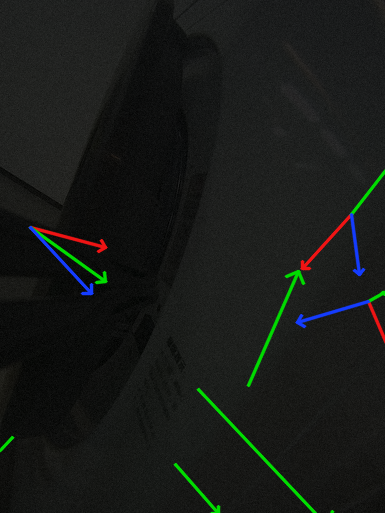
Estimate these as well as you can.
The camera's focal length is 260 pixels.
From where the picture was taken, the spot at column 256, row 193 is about 11.7cm away.
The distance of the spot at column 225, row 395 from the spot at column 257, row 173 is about 9.6cm.
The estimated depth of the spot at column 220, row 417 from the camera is 9.6cm.
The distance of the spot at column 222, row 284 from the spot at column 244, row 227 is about 2.7cm.
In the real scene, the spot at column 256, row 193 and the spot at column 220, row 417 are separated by 9.4cm, point to point.
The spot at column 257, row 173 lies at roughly 12.0cm from the camera.
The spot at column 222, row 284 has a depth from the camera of 11.5cm.
